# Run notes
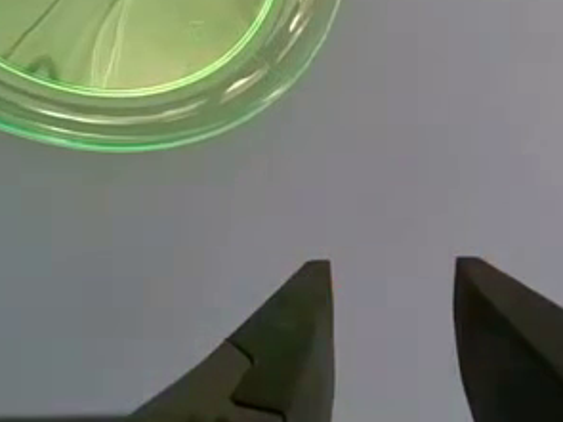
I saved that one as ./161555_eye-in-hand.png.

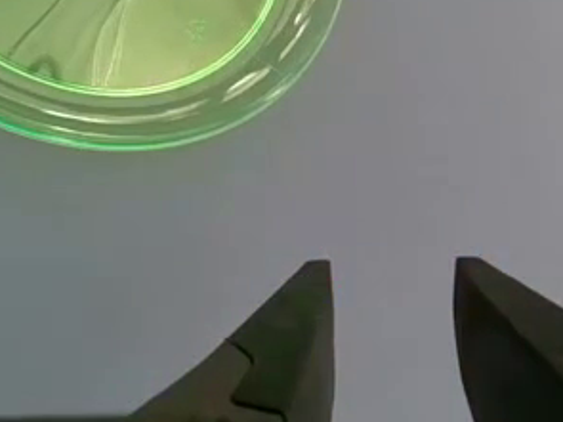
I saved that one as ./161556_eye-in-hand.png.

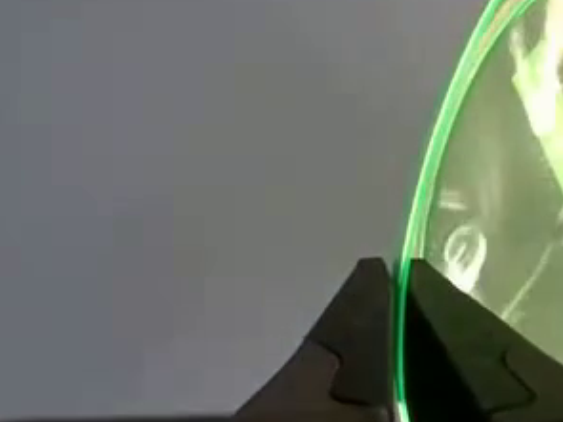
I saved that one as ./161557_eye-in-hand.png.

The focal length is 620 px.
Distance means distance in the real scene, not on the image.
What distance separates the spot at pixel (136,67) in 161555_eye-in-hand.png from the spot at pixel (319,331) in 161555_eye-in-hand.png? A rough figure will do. My estimate is 13 cm.
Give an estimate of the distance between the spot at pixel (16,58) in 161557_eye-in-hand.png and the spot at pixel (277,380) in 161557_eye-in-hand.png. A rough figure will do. I'd say 10 cm.
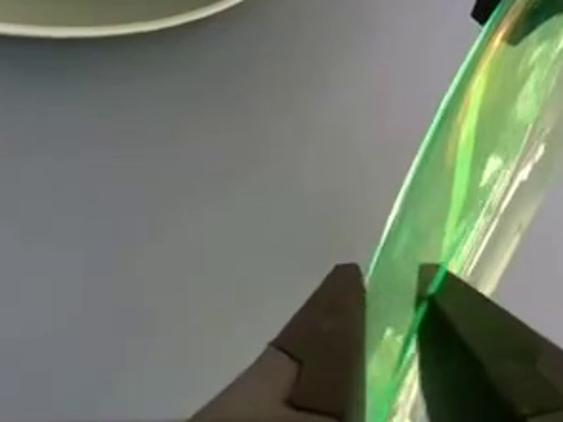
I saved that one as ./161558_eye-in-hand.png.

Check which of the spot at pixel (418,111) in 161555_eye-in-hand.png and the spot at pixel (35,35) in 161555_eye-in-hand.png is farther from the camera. The spot at pixel (418,111) in 161555_eye-in-hand.png is the farther one.
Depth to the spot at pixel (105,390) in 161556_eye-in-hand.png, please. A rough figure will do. Approximately 18 cm.
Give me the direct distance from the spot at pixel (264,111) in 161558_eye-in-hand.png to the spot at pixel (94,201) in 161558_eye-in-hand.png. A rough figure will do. ~7 cm
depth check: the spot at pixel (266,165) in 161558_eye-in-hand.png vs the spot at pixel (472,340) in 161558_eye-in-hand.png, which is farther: The spot at pixel (266,165) in 161558_eye-in-hand.png is more distant.
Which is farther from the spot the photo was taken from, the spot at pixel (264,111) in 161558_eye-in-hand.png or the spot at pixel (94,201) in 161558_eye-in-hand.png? The spot at pixel (264,111) in 161558_eye-in-hand.png is more distant.
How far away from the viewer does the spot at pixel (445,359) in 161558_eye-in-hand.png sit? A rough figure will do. Looks like 8 cm.
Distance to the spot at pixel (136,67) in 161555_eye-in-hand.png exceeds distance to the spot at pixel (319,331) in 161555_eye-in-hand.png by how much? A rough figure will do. Approximately 11 cm.
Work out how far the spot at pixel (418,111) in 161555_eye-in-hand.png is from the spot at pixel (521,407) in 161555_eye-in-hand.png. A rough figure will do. Around 18 cm, point to point.
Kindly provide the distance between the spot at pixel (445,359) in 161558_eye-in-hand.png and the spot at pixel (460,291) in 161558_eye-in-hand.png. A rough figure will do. About 1 cm.
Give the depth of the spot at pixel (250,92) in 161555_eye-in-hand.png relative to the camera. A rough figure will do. Around 21 cm.
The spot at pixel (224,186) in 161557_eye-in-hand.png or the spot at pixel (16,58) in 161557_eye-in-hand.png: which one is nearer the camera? The spot at pixel (16,58) in 161557_eye-in-hand.png, I think.
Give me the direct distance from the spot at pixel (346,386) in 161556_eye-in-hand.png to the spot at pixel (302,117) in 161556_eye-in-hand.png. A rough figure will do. I'd say 9 cm.
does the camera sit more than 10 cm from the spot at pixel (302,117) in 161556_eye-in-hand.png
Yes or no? yes
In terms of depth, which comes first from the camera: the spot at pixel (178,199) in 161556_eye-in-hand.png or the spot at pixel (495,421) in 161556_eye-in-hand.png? The spot at pixel (495,421) in 161556_eye-in-hand.png, it seems.
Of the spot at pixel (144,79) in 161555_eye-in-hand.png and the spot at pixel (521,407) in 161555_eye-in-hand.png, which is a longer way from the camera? The spot at pixel (144,79) in 161555_eye-in-hand.png, it's more distant.
